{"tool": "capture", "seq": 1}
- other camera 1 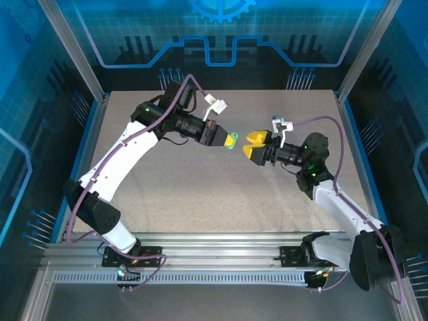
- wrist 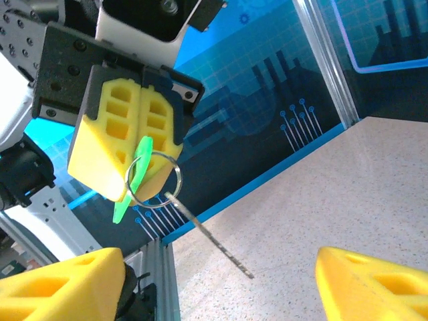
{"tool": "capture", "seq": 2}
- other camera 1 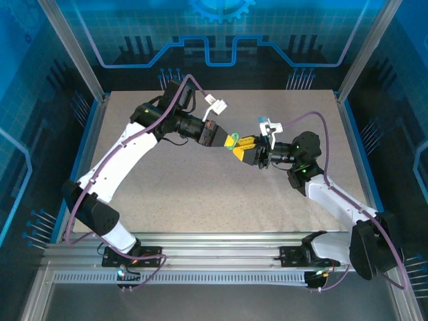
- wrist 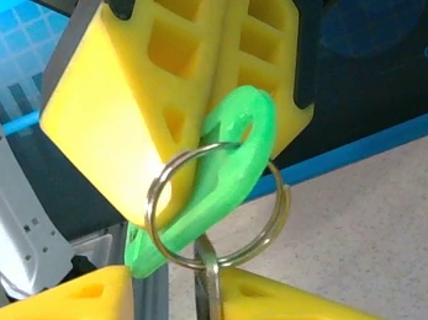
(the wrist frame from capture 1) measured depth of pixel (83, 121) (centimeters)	11.8
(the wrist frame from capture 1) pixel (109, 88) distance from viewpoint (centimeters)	13.4
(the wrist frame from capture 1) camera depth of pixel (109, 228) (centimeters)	79.4
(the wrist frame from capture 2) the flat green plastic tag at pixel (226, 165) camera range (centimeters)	7.9
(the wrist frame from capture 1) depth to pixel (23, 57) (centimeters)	22.8
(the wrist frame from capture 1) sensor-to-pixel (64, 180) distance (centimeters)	73.3
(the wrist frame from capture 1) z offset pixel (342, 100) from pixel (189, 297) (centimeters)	29.6
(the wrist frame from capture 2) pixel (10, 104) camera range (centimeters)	73.9
